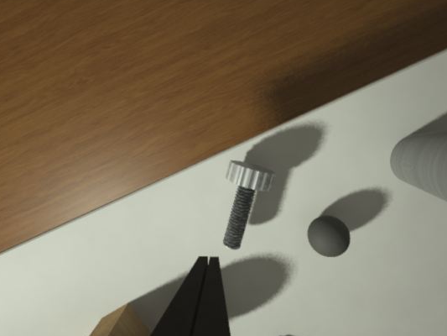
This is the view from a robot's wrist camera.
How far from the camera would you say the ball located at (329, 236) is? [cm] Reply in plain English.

Along the camera's viewing axis, the ball located at (329, 236) is 22.4 cm out.

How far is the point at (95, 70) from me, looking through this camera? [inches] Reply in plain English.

The distance between the lens and the point at (95, 70) is 38.3 in.

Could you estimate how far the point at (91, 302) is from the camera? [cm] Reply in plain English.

The estimated depth of the point at (91, 302) from the camera is 29.1 cm.

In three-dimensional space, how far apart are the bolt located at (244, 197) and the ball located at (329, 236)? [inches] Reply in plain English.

The distance from the bolt located at (244, 197) to the ball located at (329, 236) is 3.6 in.

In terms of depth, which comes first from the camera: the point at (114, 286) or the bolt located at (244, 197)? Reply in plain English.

Of the point at (114, 286) and the bolt located at (244, 197), the shallower in depth is the bolt located at (244, 197).

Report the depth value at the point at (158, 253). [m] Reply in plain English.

The distance between the lens and the point at (158, 253) is 0.278 m.

